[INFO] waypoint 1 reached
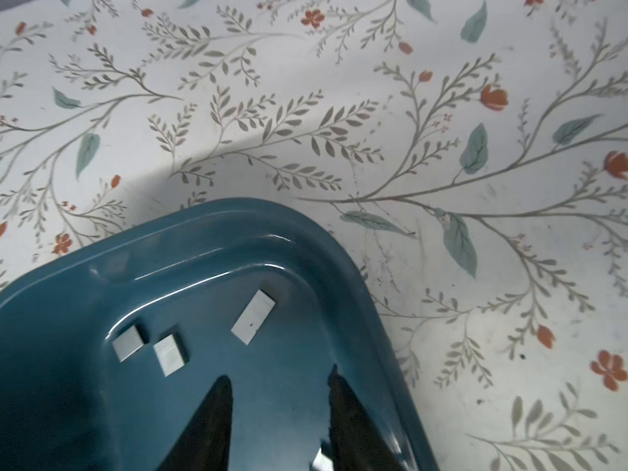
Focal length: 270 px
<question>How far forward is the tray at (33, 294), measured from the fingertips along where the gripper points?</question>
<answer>about 2.5 centimeters</answer>
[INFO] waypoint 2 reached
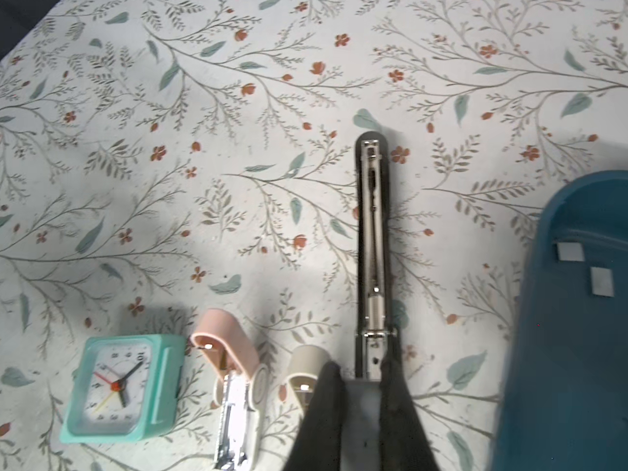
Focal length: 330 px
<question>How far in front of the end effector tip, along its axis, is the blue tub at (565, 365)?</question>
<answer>about 7.9 centimeters</answer>
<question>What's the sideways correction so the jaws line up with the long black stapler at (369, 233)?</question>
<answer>right 0.8 centimeters</answer>
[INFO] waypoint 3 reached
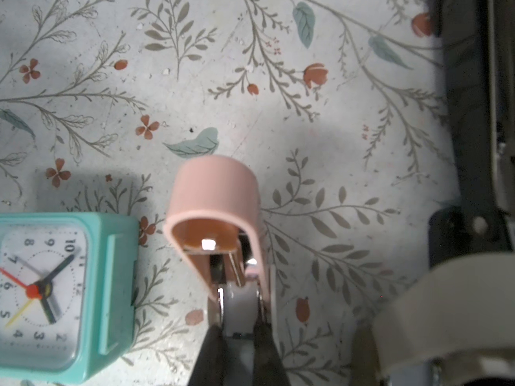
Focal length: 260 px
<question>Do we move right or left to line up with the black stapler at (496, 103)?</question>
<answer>right</answer>
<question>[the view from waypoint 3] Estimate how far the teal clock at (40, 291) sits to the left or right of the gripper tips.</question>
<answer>left 7.9 centimeters</answer>
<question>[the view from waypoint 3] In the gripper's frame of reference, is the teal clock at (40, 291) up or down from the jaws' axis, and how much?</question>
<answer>up 0.5 centimeters</answer>
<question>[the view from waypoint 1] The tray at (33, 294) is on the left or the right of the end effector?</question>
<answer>left</answer>
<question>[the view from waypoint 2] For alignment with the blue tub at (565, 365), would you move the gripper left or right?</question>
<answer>right</answer>
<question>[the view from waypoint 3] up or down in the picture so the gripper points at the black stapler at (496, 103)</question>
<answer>up</answer>
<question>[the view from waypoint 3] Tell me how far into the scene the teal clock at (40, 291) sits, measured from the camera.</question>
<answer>about 10.7 centimeters</answer>
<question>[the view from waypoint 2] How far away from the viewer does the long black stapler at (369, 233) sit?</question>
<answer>about 23.7 centimeters</answer>
